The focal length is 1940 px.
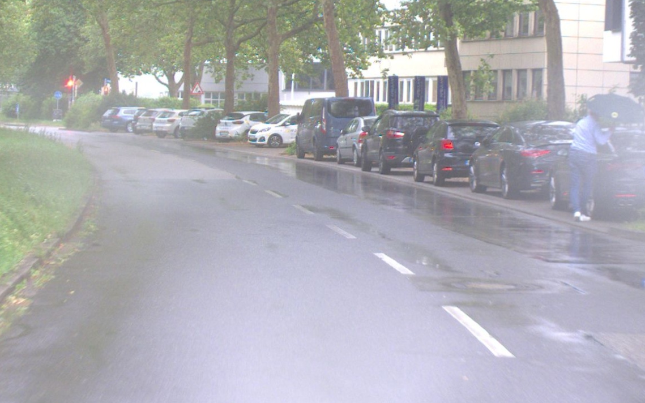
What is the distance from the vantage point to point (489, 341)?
13.1 metres

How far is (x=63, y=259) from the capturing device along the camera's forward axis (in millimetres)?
18938

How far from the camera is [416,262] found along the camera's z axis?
1955 cm

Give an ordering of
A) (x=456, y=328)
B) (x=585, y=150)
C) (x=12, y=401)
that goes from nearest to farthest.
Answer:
1. (x=12, y=401)
2. (x=456, y=328)
3. (x=585, y=150)

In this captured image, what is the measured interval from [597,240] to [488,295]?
40.4ft

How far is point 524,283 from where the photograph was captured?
17513 millimetres

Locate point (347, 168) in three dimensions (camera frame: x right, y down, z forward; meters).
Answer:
(0.77, -1.01, 60.04)

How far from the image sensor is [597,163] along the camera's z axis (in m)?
28.4

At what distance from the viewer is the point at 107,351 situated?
40.1 ft

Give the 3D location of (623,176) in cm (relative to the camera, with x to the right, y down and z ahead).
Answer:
(441, -36, 2845)

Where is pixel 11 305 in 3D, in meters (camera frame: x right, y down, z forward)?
(-2.27, 0.76, 14.18)

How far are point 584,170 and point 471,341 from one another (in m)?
15.8

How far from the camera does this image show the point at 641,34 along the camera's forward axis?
240 ft

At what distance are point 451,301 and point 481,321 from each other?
1.47m

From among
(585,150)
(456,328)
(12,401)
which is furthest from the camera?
(585,150)

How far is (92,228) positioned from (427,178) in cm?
2073

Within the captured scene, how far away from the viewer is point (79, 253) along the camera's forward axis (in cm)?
2006

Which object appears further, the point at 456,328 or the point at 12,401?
the point at 456,328

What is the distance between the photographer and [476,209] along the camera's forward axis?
4145 centimetres

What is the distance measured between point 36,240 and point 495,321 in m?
6.75

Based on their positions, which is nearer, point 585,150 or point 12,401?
point 12,401

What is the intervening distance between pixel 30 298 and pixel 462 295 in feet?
11.7
